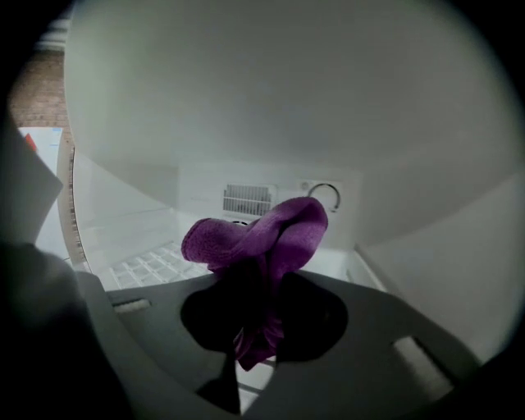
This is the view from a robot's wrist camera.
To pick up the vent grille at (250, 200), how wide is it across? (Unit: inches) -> It measures about 1.7 inches.
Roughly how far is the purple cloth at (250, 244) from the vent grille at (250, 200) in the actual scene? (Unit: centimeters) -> That's roughly 10.4 centimeters.
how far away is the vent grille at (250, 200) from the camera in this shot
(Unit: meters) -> I'd say 0.180 meters.
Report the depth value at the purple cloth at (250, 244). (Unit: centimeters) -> Roughly 8.2 centimeters from the viewpoint.
